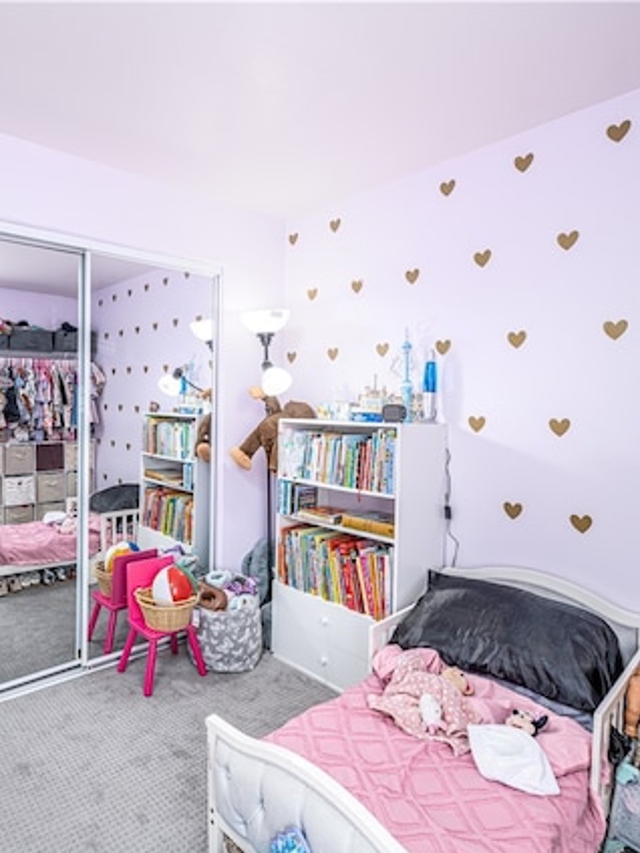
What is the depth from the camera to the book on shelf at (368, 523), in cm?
264.3
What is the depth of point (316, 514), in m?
2.877
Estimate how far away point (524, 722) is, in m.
1.730
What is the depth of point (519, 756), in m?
1.567
